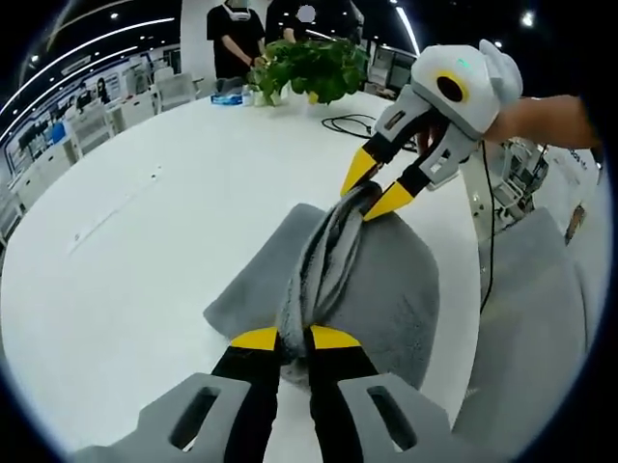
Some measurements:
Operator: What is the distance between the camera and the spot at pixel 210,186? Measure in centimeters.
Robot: 30.2 cm
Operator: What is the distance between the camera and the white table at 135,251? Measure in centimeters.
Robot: 20.2 cm
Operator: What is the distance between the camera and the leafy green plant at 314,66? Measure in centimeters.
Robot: 44.9 cm
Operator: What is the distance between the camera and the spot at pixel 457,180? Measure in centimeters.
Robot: 44.7 cm
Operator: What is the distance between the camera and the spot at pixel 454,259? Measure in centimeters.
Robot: 25.3 cm
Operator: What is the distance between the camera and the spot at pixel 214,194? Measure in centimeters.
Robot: 28.9 cm
